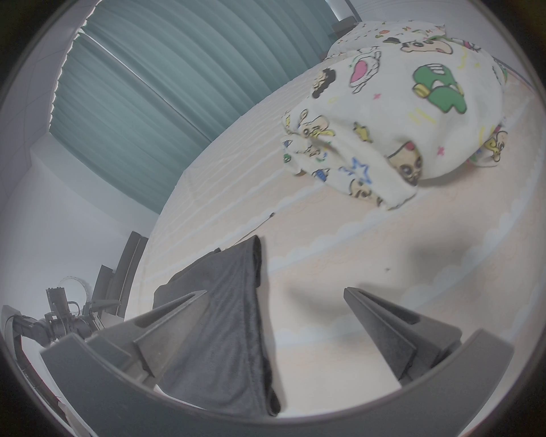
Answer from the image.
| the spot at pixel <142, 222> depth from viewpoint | 1.829 meters |
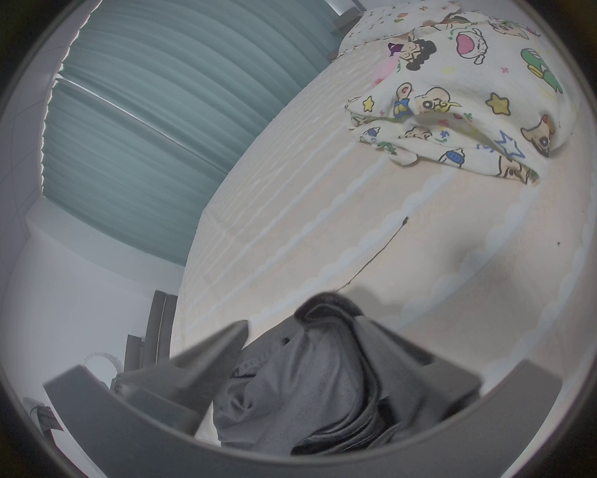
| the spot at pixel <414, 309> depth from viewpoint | 0.104 meters |
